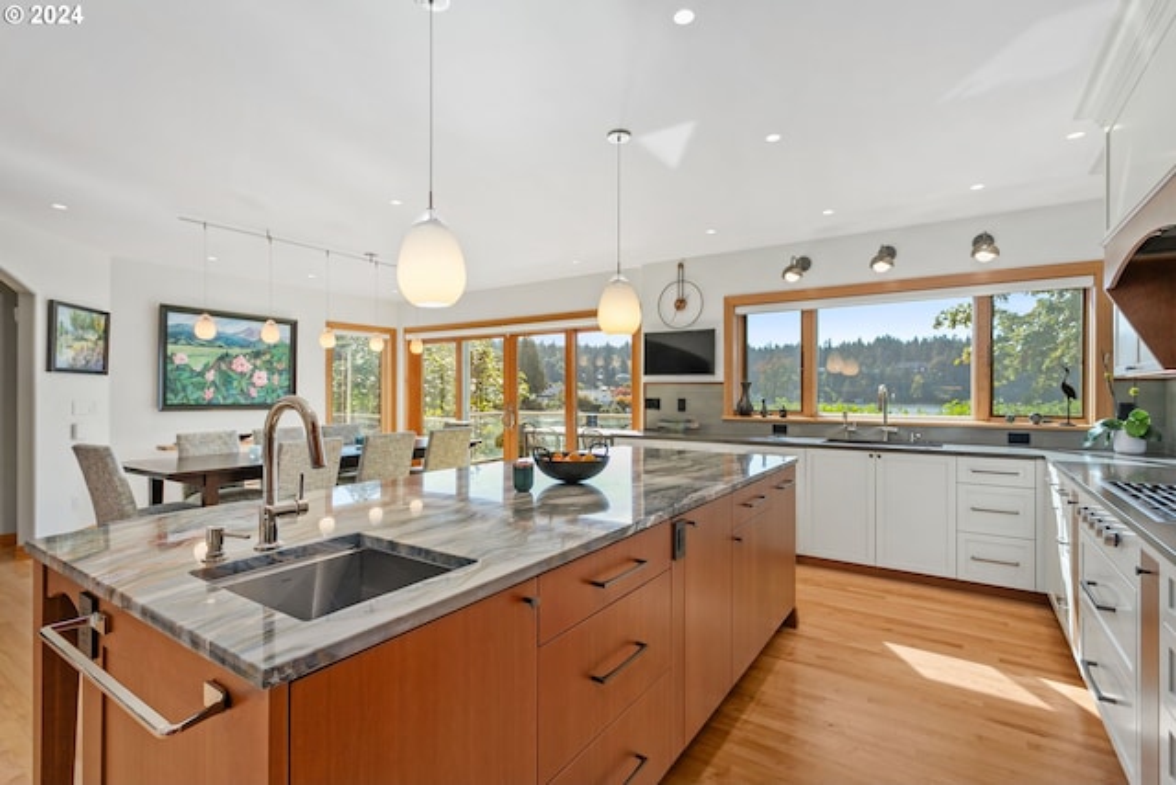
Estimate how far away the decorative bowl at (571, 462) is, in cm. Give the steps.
Edges: (534, 461), (610, 458)
Physical size ≈ 29.9 cm
Size in the image = √((610 - 534)² + (461 - 458)²) = 76 px
Focal length ≈ 570 px
Distance = focal length · physical size / size in the image = 570 · 29.9 / 76 = 224.2 cm
